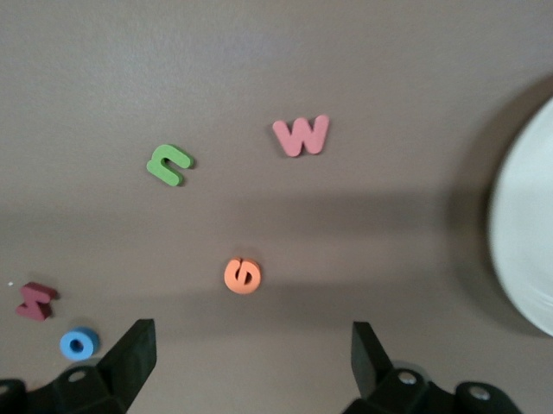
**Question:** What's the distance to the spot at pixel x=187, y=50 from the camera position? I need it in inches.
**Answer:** 8.4 inches.

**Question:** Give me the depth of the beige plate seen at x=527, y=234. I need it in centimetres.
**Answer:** 22.8 centimetres.

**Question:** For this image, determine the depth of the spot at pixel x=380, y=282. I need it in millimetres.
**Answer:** 245 millimetres.

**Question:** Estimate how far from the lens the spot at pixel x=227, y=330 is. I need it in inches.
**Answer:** 10.0 inches.

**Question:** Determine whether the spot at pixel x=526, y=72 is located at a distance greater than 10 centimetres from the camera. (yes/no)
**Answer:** Yes.

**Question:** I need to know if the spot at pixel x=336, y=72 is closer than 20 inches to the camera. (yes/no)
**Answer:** Yes.

